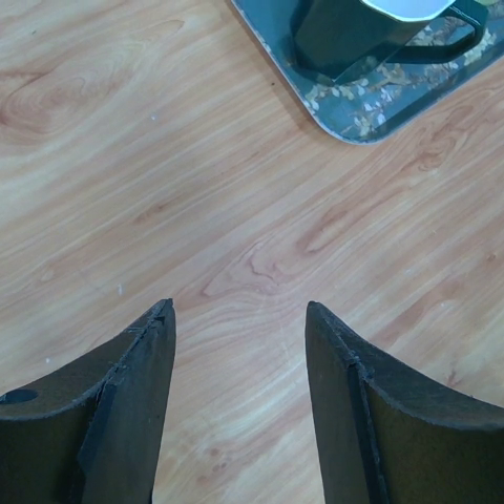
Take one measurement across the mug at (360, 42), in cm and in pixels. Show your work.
Real size ~ 12.2 cm
Endpoints: (293, 42), (478, 42)
Size in the image = 478 - 293 = 185 px
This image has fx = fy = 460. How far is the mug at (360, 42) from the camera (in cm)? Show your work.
Depth = focal length * real size / size in the image = 460 * 12.2 / 185 = 30.3 cm
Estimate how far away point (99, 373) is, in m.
0.086
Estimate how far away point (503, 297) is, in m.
0.380
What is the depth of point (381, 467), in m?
0.070
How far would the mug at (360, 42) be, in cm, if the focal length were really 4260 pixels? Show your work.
Depth = focal length * real size / size in the image = 4260 * 12.2 / 185 = 280.9 cm
